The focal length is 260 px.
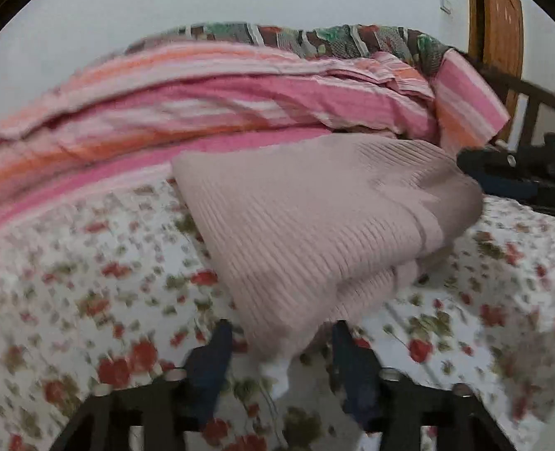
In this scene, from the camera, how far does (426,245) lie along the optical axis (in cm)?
12.8

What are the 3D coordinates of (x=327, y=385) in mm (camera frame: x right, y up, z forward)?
(26, -81, 109)

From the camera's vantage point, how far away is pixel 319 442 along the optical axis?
87 mm

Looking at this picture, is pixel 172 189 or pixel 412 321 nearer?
pixel 412 321

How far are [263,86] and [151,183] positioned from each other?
245 mm

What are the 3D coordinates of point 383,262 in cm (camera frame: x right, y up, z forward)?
(5.5, -1.8, 12.4)

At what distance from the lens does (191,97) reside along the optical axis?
372 millimetres

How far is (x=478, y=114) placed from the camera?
397mm

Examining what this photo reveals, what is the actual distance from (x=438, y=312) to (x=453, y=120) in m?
0.53

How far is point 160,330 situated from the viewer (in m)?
0.14

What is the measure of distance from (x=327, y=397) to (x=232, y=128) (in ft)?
1.42

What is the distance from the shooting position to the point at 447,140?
0.48 metres

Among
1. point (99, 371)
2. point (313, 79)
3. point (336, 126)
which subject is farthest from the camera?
point (336, 126)

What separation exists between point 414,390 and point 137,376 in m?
0.14

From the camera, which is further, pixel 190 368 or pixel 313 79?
pixel 313 79

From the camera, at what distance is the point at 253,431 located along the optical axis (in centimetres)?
9.1

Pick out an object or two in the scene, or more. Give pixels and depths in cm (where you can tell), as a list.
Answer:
- pink sweater [311, 231]
- flowered bed [79, 305]: 14.9 cm

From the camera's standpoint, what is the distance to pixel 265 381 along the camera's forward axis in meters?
0.11
